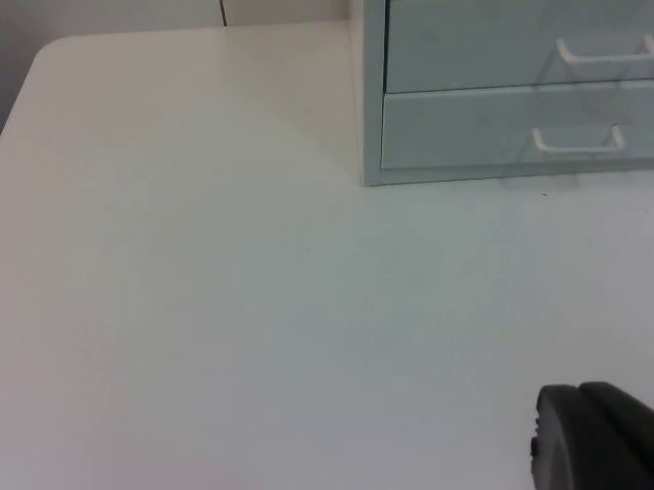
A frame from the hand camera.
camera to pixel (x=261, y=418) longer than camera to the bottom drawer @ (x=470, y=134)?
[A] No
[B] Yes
[A] No
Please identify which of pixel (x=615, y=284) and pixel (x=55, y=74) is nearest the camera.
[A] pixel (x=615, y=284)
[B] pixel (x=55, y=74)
[A] pixel (x=615, y=284)
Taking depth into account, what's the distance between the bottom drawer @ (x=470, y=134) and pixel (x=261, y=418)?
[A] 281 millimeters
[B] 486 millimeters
[A] 281 millimeters
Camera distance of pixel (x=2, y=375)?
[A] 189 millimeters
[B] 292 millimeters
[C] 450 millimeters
[C] 450 millimeters
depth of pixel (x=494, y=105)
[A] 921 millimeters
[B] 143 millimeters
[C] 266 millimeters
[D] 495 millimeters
[D] 495 millimeters
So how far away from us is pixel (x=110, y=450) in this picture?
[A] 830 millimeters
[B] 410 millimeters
[B] 410 millimeters
